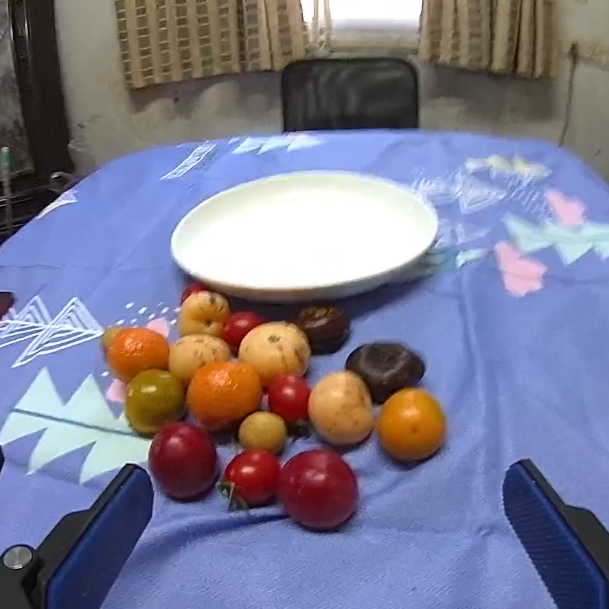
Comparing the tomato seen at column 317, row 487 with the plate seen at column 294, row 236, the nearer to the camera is the tomato.
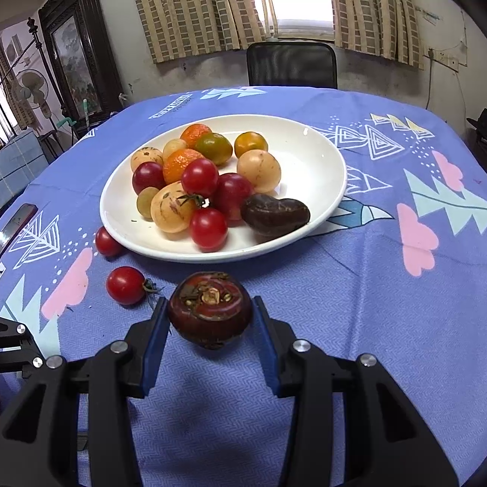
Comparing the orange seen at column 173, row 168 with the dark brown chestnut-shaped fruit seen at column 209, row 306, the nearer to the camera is the dark brown chestnut-shaped fruit.
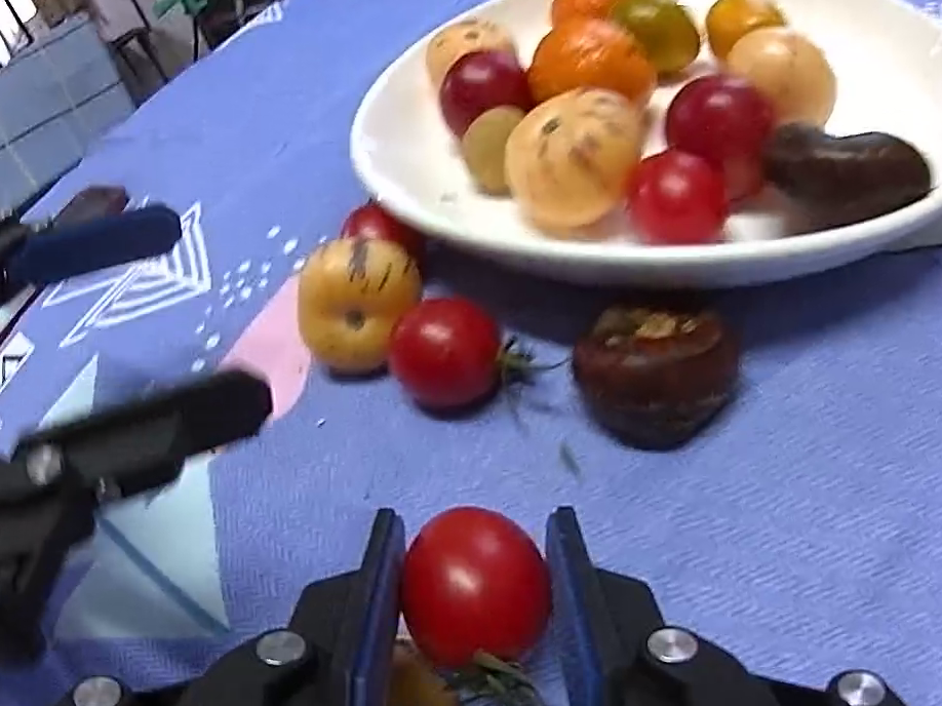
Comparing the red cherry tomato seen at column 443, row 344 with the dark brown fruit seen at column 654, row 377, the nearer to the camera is the dark brown fruit.
